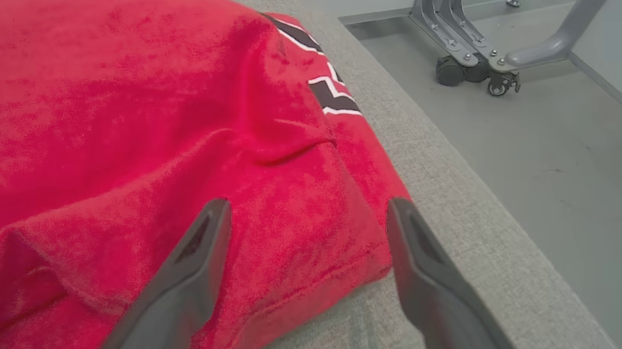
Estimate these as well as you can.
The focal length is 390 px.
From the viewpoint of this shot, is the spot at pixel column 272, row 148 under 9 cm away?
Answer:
No.
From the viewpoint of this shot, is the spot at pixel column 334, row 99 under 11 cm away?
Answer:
No.
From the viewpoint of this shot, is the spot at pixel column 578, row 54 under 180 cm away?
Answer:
Yes.
